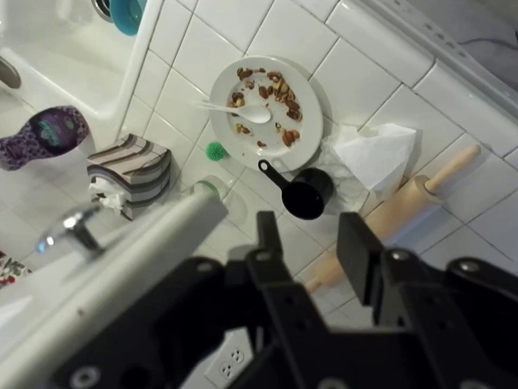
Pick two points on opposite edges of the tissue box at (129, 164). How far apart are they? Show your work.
Actual span ≈ 14.4 cm
Edge pixels: (114, 145), (157, 199)
Span in pixels = √((157 − 114)² + (199 − 145)²) = 69 px
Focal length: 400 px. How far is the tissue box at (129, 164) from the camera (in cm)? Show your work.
Distance = focal length × actual span ÷ span in pixels = 400 × 14.4 ÷ 69 = 83.5 cm
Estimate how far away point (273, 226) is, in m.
0.15
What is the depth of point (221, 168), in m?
0.82
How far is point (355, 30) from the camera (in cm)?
56.9
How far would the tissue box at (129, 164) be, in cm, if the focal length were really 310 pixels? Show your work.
Distance = focal length × actual span ÷ span in pixels = 310 × 14.4 ÷ 69 = 64.7 cm
